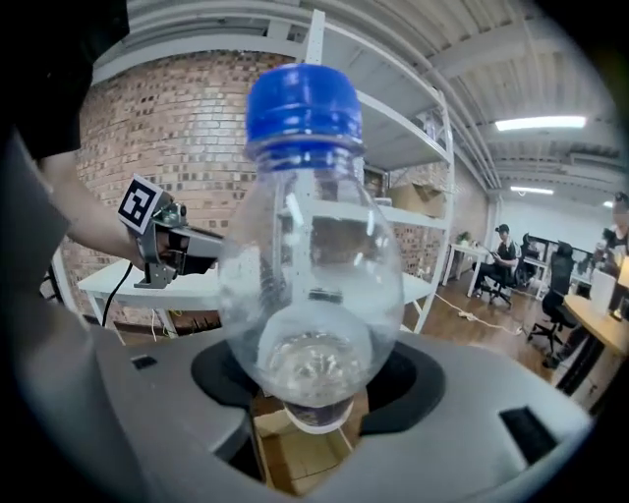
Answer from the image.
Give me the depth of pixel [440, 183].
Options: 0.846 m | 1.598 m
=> 1.598 m
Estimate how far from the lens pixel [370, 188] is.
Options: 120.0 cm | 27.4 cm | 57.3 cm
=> 120.0 cm
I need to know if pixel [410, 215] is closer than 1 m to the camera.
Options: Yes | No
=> Yes
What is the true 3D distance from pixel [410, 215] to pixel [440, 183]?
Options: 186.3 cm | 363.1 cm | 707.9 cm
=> 186.3 cm
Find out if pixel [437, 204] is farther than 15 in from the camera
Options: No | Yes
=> Yes
